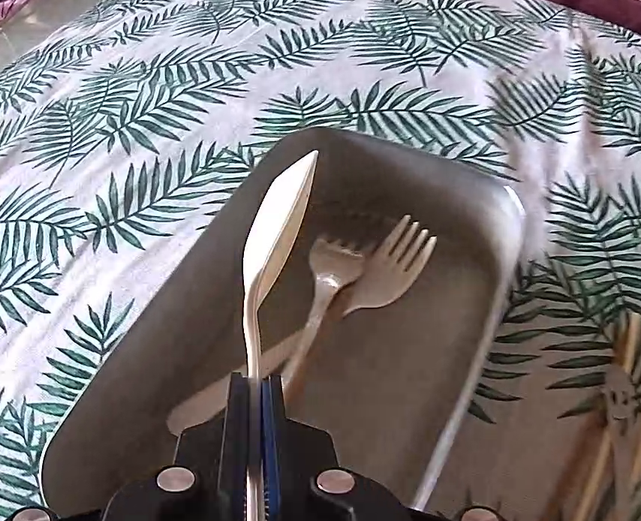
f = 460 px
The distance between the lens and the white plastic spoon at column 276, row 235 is 0.14 metres.
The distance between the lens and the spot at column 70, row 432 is 0.14 metres.
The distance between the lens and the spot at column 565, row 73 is 0.35 metres.
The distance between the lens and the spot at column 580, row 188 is 0.26 metres.
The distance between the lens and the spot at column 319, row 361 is 0.21 metres.
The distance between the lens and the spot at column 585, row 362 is 0.20 metres.
